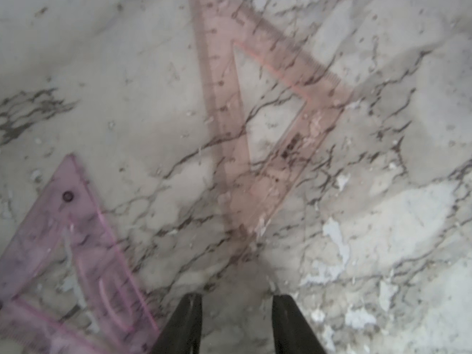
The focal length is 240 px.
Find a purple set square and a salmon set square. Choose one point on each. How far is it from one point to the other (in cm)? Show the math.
Purple set square: at (107, 285), depth: about 9.9 cm
Salmon set square: at (215, 79), depth: about 10.0 cm
Difference across the image: about 9.1 cm
Depth difference = 10.0 - 9.9 = 0.1 cm
Total distance = sqrt(difference across the image^2 + depth difference^2) = sqrt(9.1^2 + 0.1^2) = 9.1 cm
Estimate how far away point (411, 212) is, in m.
0.10
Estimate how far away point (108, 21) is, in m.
0.10
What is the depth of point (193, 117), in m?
0.10
